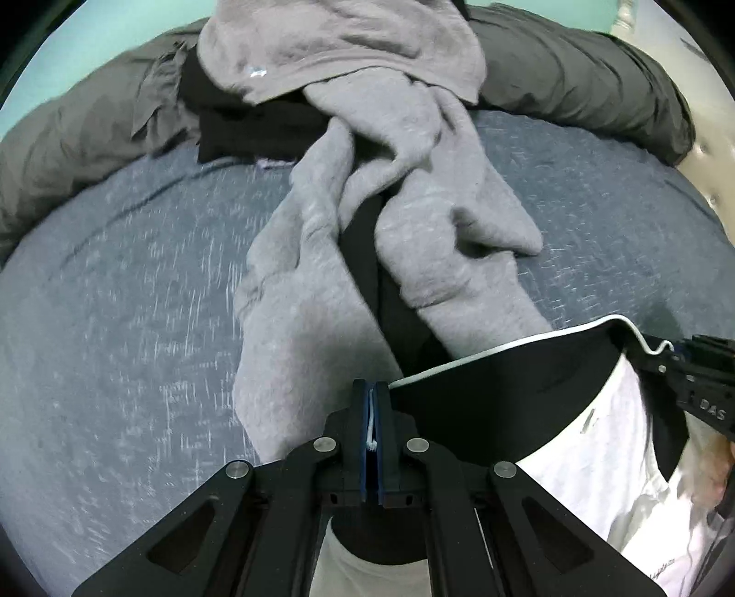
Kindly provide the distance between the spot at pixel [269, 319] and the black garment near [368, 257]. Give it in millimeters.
50 millimeters.
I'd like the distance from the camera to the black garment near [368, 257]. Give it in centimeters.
12.3 centimeters.
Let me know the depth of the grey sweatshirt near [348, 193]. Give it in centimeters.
13.2 centimeters.
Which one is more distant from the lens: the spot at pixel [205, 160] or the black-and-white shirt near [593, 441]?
The spot at pixel [205, 160].
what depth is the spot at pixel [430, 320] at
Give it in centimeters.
13.1 centimeters.
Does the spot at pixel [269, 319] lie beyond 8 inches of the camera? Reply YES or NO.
NO.
